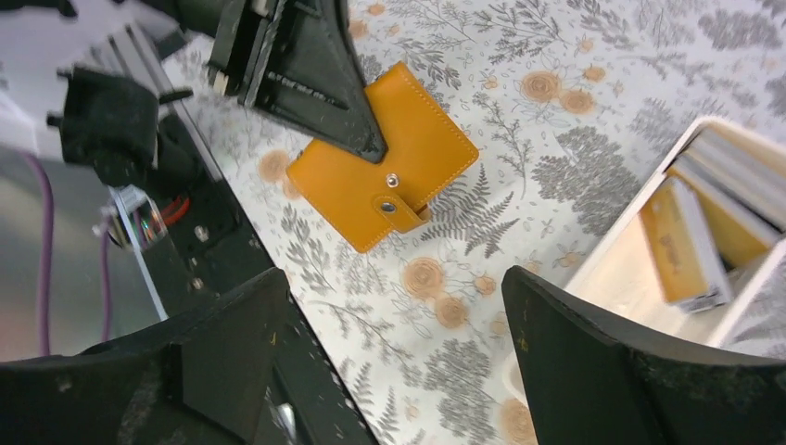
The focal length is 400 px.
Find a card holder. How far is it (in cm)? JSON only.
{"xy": [369, 197], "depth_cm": 25.8}
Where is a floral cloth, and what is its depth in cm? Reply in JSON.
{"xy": [574, 82], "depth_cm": 41.6}
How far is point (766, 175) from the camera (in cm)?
29.6
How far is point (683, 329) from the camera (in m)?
0.310
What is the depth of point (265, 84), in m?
0.223
